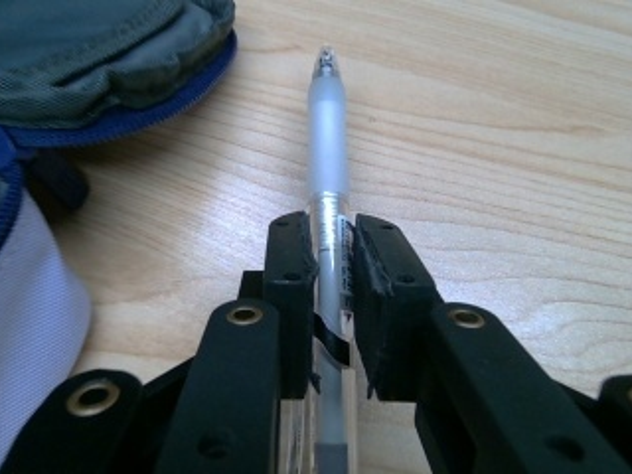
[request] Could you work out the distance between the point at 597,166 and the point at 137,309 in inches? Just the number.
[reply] 6.2
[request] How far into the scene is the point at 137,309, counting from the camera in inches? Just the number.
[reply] 4.7
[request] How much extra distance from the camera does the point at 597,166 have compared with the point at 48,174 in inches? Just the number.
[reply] 1.4
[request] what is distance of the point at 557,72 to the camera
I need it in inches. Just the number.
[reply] 6.6
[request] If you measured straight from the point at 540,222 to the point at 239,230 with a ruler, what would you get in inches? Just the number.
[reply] 3.8
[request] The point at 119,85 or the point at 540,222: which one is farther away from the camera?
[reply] point at 540,222
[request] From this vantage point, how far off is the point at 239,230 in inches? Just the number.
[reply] 5.2
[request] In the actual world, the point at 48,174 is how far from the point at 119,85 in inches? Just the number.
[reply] 1.4
